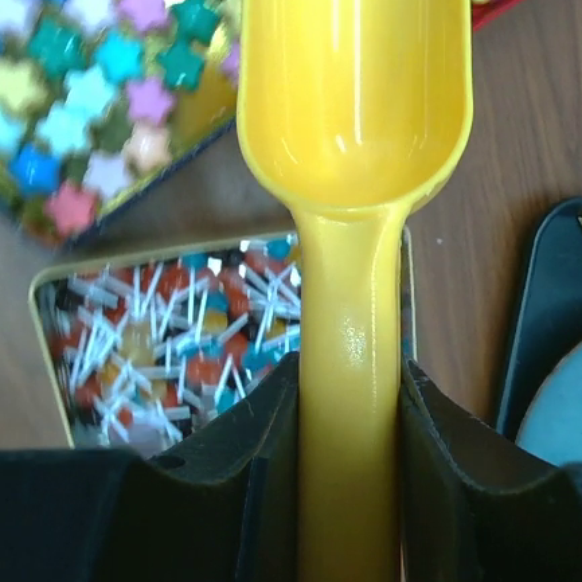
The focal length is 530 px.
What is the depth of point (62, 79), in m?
0.243
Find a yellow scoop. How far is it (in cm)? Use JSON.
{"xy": [354, 110], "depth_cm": 13.8}
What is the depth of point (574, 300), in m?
0.414
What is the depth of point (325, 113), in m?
0.137
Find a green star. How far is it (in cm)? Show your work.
Position in the image: (55, 46)
Opposite edges: (45, 73), (72, 31)
Size in the image = sqrt((72 - 45)**2 + (73 - 31)**2) = 50 px
Real size ~ 2.3 cm
Depth = focal length * real size / size in the image = 530 * 2.3 / 50 = 24.4 cm
